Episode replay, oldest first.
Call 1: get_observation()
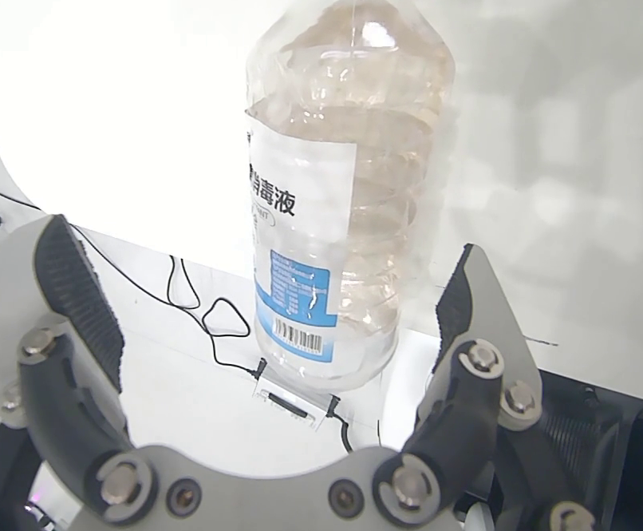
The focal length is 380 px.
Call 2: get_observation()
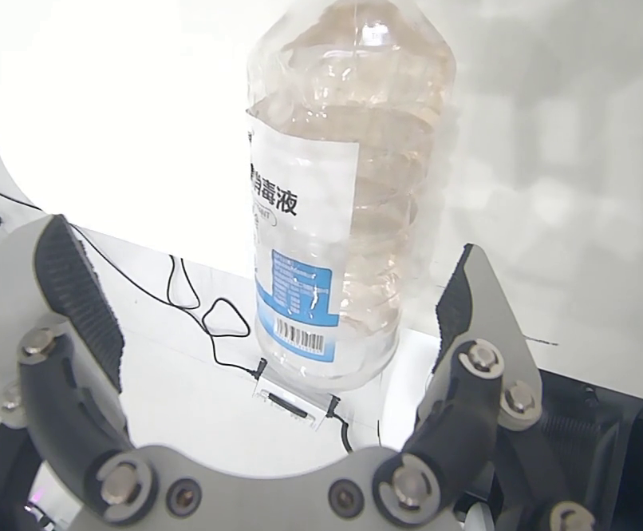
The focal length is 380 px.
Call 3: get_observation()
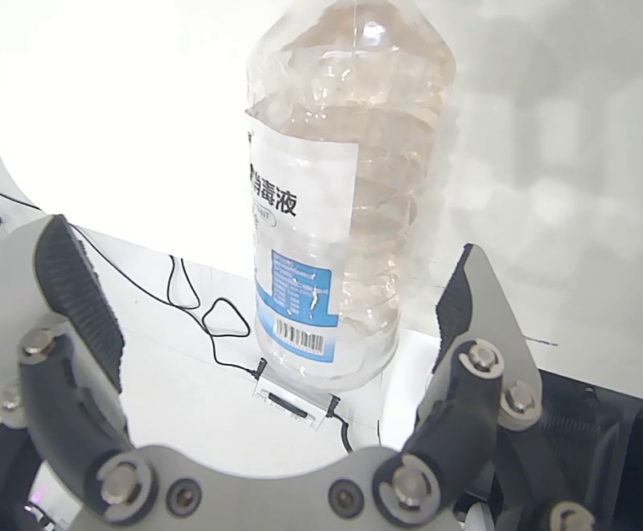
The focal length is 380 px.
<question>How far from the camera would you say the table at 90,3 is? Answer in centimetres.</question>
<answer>16.2 cm</answer>
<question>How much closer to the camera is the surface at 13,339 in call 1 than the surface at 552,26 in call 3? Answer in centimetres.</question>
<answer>4.8 cm</answer>
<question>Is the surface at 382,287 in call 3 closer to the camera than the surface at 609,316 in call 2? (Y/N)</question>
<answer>Y</answer>
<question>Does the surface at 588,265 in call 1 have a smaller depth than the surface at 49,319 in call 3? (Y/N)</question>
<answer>N</answer>
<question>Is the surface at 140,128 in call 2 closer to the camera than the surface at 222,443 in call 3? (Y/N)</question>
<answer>Y</answer>
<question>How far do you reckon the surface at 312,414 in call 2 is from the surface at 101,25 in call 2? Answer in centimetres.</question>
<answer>130.2 cm</answer>
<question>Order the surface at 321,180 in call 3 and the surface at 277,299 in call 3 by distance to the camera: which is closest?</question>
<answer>the surface at 321,180 in call 3</answer>
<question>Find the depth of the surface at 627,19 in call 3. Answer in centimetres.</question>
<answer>11.7 cm</answer>
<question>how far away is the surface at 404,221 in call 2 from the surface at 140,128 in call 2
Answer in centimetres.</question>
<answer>15.9 cm</answer>
